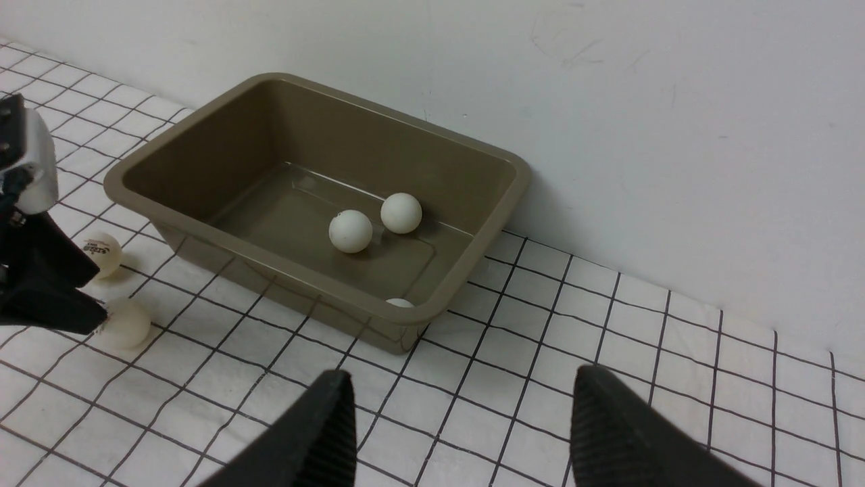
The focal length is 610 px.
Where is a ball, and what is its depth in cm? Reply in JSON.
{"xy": [401, 207], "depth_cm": 57.3}
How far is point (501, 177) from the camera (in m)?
0.557
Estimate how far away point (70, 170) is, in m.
0.618
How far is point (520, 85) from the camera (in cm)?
51.3
